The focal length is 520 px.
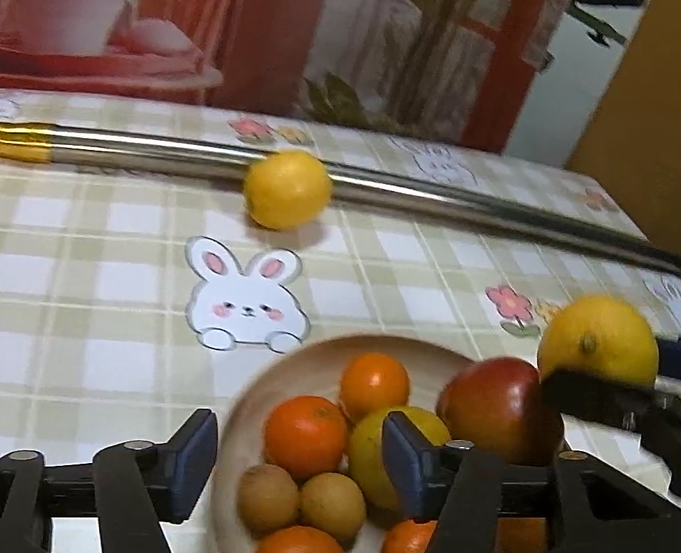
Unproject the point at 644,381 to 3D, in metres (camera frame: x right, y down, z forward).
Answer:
(0.121, 0.040, 0.179)

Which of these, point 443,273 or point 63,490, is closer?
point 63,490

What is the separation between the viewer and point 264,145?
0.458 meters

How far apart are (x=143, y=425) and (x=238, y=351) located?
0.070 meters

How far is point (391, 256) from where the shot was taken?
38.6cm

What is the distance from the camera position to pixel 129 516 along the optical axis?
72mm

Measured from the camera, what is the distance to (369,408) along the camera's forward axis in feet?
0.782

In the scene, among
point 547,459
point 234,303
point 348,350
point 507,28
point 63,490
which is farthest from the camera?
point 507,28

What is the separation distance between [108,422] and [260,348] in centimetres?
9.4

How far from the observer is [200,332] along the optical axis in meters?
0.278

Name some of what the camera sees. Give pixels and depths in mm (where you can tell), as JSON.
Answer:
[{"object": "checked tablecloth", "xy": [27, 314], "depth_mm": 245}, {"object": "wooden plate", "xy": [286, 367], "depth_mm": 246}, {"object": "red apple", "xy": [499, 408], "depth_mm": 228}, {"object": "long metal pole", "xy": [446, 193], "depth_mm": 435}, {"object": "yellow fruit", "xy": [377, 454]}]

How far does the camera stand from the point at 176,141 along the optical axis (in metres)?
0.368

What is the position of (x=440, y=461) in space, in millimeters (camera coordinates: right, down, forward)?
(22, 39, 106)

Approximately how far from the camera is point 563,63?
1.026 meters

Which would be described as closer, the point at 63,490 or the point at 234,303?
the point at 63,490

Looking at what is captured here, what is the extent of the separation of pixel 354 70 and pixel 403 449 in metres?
0.685

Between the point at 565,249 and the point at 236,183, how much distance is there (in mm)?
324

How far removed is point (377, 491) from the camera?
0.673 feet
